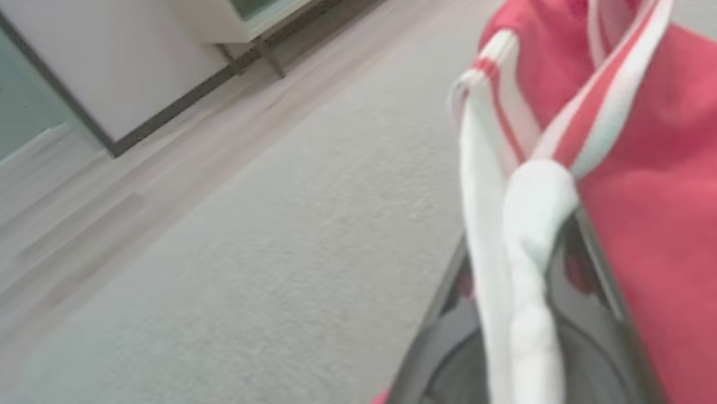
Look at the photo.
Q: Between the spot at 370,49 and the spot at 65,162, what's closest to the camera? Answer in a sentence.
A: Out of the spot at 370,49 and the spot at 65,162, closest to the camera is the spot at 370,49.
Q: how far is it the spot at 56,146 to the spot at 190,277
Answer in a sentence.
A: The distance separating the spot at 56,146 and the spot at 190,277 is roughly 8.2 ft.
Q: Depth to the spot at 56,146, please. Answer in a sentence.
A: Seen from the camera, the spot at 56,146 lies at a depth of 8.9 ft.
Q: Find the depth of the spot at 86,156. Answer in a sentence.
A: The depth of the spot at 86,156 is 7.8 ft.
